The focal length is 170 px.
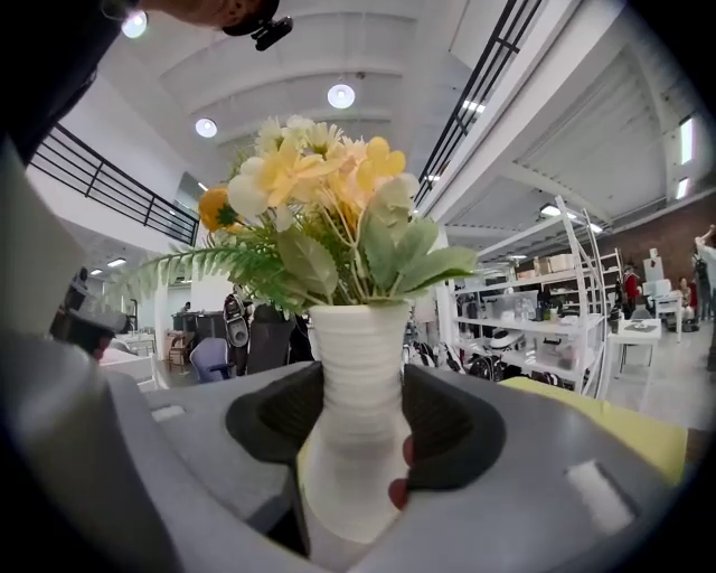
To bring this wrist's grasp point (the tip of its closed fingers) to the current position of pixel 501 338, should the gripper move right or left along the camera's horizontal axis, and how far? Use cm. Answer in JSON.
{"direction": "right", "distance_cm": 164.7}

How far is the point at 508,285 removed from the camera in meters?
1.44

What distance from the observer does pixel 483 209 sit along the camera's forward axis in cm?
275.0

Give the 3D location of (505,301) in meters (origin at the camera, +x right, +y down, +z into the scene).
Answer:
(1.679, 0.219, 1.616)

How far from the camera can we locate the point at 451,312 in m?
2.60

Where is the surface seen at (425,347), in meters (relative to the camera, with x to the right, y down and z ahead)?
(0.970, 0.967, 2.351)

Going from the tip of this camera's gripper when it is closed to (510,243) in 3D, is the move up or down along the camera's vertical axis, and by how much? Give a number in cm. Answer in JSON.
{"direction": "up", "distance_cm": 45.6}

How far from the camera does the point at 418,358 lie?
1.86 meters

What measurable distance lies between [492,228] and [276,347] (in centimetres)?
496.1

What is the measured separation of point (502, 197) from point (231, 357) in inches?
174.47

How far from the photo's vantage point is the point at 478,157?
143.0cm

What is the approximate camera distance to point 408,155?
4.20m

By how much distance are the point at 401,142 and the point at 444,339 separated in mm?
5249

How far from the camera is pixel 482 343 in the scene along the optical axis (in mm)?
2103

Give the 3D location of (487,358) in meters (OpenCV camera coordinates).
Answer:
(1.294, 0.777, 1.412)

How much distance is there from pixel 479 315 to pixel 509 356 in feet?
2.37

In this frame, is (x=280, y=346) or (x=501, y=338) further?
(x=501, y=338)

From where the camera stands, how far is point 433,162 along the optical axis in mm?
2789

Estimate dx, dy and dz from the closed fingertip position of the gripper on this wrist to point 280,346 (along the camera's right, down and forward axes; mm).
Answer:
(-649, 465, 1151)

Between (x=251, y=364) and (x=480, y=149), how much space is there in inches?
125.34

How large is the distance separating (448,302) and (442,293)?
0.581ft

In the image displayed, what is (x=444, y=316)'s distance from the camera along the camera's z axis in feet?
8.71
